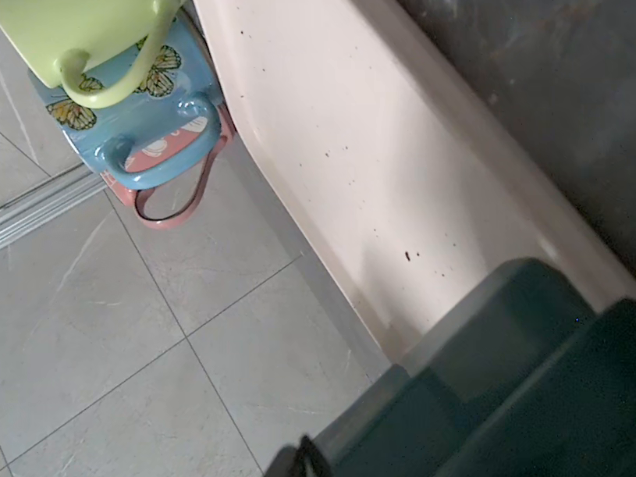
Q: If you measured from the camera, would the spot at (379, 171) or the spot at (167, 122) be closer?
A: the spot at (379, 171)
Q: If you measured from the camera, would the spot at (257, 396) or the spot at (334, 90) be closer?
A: the spot at (334, 90)
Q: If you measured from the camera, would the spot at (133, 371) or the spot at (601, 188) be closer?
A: the spot at (601, 188)
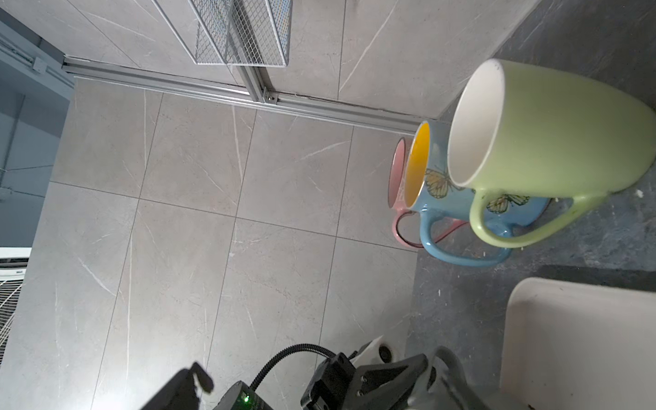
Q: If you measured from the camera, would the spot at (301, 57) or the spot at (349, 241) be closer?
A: the spot at (301, 57)
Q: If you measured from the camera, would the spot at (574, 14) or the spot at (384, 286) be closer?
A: the spot at (574, 14)
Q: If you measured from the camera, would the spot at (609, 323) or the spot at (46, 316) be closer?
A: the spot at (609, 323)
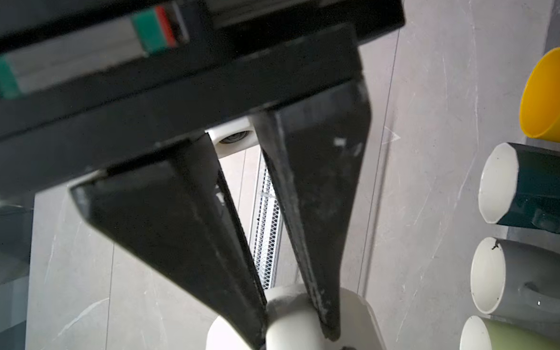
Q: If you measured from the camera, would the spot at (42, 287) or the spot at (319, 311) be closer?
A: the spot at (319, 311)
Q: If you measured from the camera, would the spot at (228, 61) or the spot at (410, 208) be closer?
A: the spot at (228, 61)
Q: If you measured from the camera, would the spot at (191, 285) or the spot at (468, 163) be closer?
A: the spot at (191, 285)
